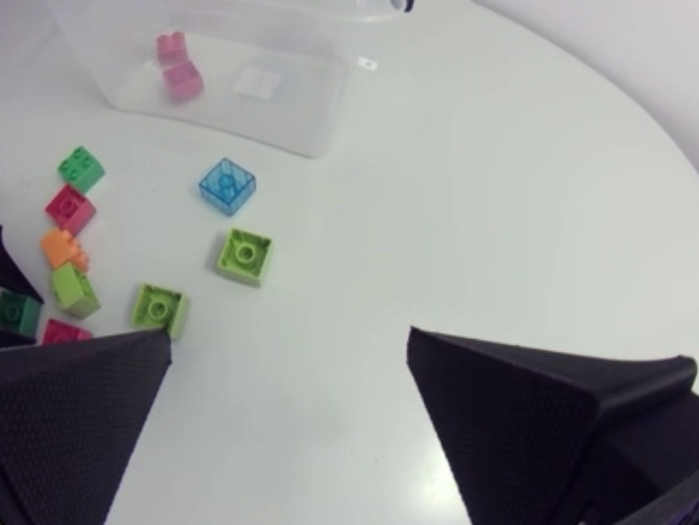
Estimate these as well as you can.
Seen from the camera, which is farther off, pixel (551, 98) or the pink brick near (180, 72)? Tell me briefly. Pixel (551, 98) sits farther back.
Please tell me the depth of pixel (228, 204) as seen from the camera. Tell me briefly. Estimated at 27 cm.
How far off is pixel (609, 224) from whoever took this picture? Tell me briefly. That's 36 cm.
